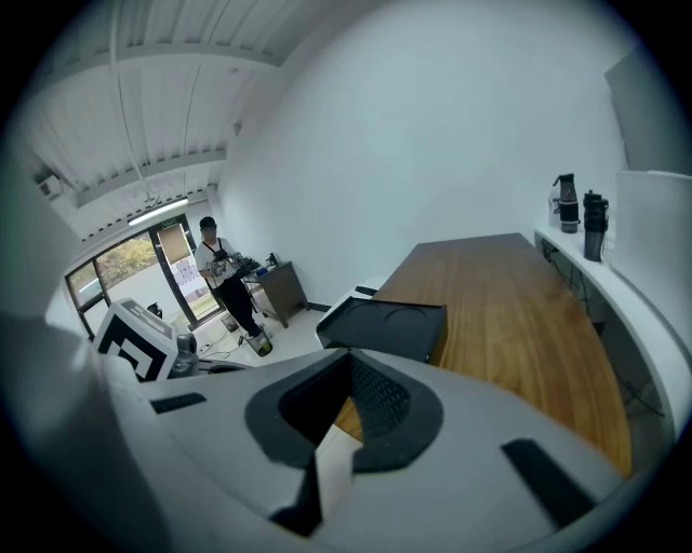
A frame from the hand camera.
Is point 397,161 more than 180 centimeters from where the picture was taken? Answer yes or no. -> no
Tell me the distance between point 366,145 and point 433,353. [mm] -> ~1132 millimeters
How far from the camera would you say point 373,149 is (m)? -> ~0.858 meters
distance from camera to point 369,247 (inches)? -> ~47.7 inches
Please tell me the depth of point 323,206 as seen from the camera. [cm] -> ~129.7 centimeters
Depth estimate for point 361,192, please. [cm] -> ~104.6 centimeters
